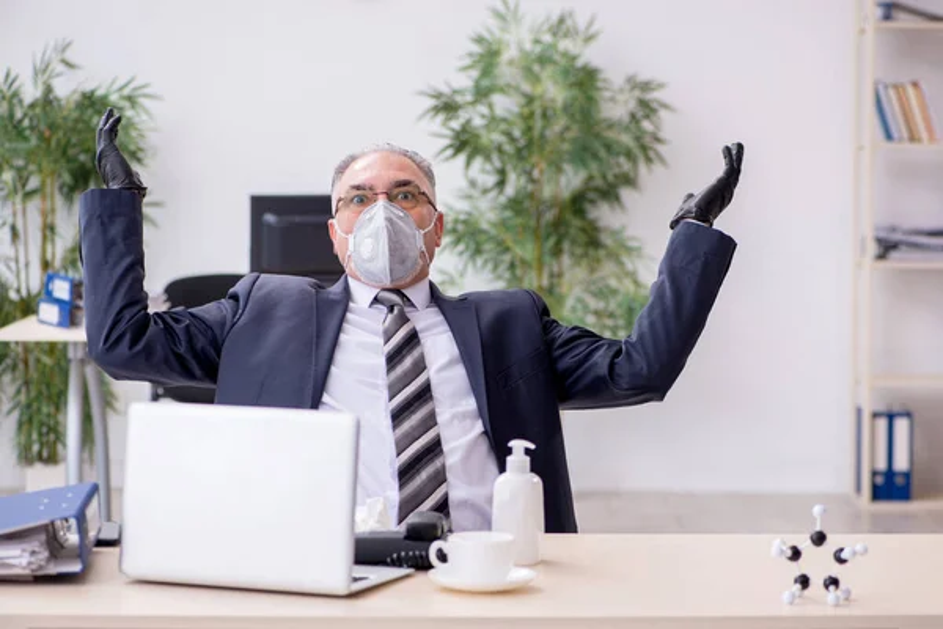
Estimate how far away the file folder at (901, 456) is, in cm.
541.0
